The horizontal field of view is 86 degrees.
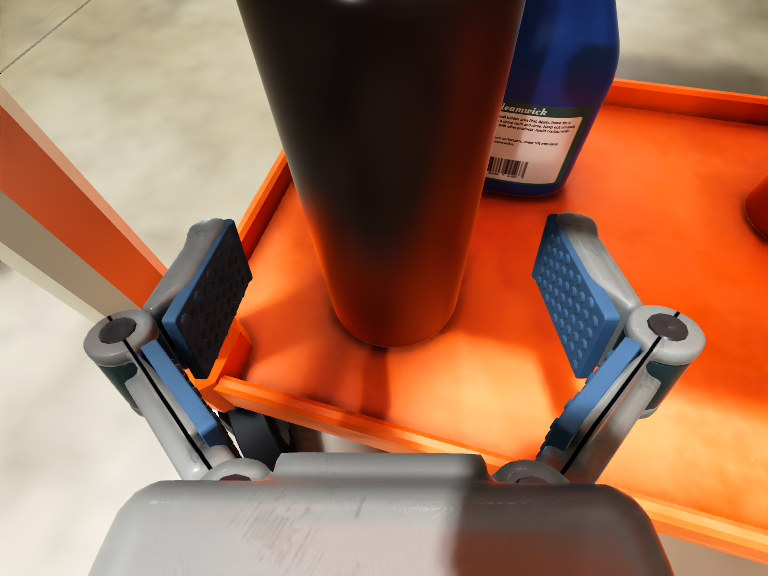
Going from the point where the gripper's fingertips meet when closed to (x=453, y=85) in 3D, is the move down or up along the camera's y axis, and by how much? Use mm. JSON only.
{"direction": "up", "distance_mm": 44}

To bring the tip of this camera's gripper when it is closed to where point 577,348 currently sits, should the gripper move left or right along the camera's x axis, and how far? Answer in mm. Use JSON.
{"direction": "right", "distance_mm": 49}

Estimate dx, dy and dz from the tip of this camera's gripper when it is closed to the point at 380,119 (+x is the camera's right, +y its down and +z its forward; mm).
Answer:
(-3, -36, -15)

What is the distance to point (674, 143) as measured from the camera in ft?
1.20

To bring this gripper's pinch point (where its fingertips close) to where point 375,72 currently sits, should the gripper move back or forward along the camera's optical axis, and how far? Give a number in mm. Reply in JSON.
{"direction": "back", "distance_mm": 27}

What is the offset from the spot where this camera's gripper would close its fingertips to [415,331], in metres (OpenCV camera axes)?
(0.018, 0.041, 0.118)

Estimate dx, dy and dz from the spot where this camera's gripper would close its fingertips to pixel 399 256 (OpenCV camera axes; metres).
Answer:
(0.005, 0.000, 0.046)

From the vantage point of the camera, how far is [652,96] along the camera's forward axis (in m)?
0.38

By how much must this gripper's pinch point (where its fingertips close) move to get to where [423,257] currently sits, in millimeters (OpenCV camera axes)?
(16, 0, 51)

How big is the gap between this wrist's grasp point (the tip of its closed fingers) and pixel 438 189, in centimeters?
3.3

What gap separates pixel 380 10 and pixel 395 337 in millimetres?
188

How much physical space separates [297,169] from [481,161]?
0.233 ft

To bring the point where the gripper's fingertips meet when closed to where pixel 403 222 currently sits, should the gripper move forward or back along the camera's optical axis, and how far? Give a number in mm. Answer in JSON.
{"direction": "forward", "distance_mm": 26}

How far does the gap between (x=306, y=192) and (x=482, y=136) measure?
7.2 cm

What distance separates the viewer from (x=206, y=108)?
25.98 inches

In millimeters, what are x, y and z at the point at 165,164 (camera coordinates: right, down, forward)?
(-317, -179, 597)

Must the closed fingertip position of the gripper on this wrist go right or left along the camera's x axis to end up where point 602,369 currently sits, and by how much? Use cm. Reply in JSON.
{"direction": "right", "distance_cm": 4.2}

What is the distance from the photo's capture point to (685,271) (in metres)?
0.30

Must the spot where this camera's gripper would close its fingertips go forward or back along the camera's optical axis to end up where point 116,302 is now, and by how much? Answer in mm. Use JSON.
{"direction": "forward", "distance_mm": 38}

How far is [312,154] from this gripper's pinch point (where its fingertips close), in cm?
4.2
